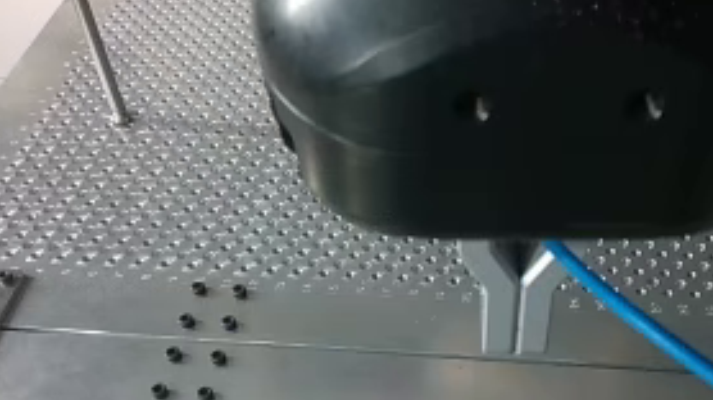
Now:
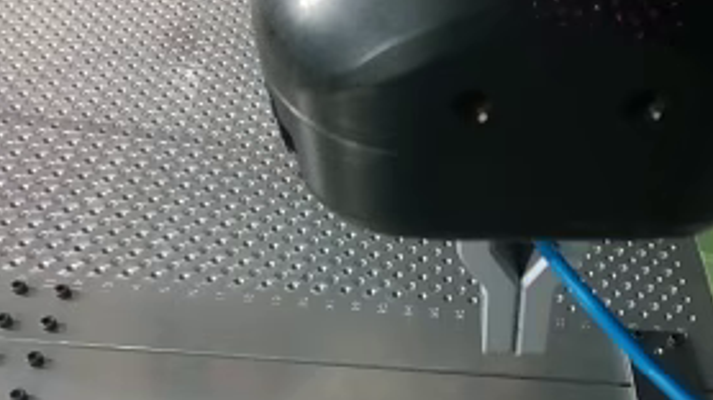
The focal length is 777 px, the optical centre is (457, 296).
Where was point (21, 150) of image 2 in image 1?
[190, 155]
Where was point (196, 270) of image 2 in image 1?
[361, 268]
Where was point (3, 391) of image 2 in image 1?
[192, 388]
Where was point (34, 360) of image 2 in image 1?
[217, 358]
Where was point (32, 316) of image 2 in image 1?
[212, 316]
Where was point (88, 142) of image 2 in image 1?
[252, 146]
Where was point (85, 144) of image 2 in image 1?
[249, 148]
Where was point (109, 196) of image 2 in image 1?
[275, 198]
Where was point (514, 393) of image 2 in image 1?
[694, 389]
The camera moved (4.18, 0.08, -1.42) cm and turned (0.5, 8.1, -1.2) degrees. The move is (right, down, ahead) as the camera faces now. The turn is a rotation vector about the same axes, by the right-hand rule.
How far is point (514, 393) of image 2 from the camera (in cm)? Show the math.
Match in image 1: (694, 389)
Lens distortion: small
With the camera's turn undone = (694, 389) rotated by (-0.5, -8.1, 1.2) degrees = (576, 396)
Shift in x = 576 − 514 = 62 px
Pixels from centre = 576 − 457 = 119 px
Depth = (focal length × move right − pixels from centre × move ahead) ÷ shift = (777 × 4.18 − 119 × (-1.42)) ÷ 62 = (3247.86 − (-168.98)) ÷ 62 = 3416.84 ÷ 62 = 55.1 cm
